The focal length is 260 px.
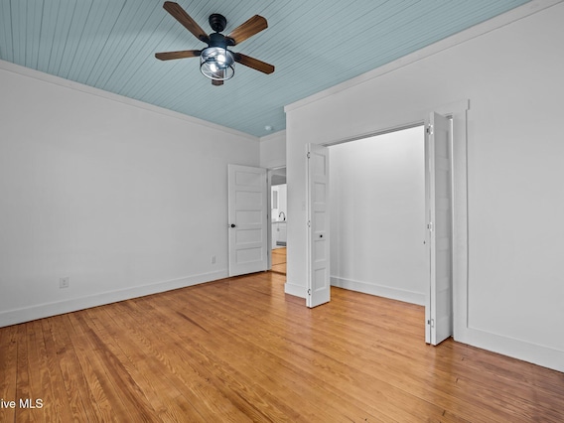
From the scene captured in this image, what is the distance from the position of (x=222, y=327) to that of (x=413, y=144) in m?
3.53

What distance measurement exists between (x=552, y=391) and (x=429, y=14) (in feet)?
9.94

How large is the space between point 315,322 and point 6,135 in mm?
4176

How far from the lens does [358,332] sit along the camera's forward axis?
2.81m

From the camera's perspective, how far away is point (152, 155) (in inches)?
163

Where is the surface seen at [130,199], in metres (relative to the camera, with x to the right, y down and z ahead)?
(-2.32, -0.19, 3.90)

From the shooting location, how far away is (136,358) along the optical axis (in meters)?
2.22

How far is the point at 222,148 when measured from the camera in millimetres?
5163

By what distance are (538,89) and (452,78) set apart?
2.23 ft

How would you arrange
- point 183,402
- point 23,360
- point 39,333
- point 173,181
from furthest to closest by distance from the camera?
1. point 173,181
2. point 39,333
3. point 23,360
4. point 183,402

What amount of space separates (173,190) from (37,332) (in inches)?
98.5

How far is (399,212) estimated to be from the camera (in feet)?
13.1

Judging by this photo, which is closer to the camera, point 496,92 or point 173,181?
point 496,92

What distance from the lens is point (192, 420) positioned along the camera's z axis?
1566 mm

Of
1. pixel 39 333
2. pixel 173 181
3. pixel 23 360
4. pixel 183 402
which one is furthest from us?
pixel 173 181

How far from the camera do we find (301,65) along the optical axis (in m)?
3.06

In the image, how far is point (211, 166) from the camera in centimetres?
496

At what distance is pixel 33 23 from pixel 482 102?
4.18 m

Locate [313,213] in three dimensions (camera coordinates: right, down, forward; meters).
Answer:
(0.41, 0.03, 3.53)

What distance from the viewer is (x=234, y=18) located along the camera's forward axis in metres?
2.31

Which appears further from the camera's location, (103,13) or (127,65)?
(127,65)

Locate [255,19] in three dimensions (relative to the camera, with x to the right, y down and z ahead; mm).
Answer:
(-200, -1418, 1929)

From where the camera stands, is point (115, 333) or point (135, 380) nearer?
point (135, 380)
